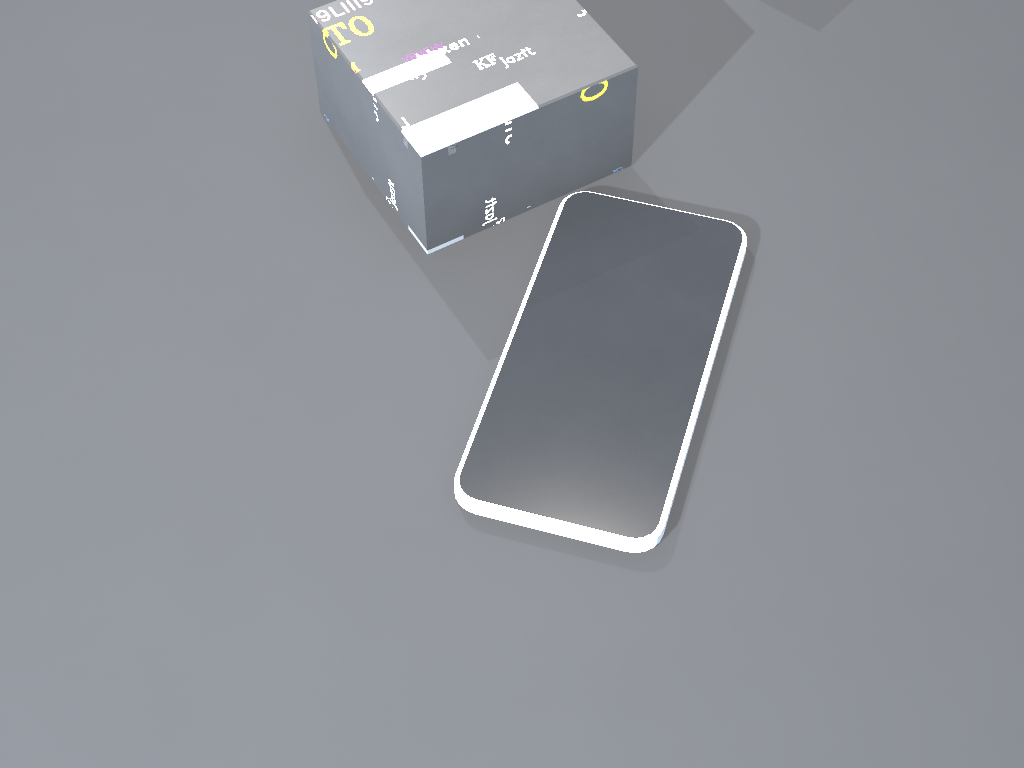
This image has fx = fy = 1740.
Looking through the camera, the phone near 604,373 is about 0.64m away.
The depth of the box near 473,104 is 0.66m.
From where the picture was taken, the spot at 71,119 is about 0.74m away.
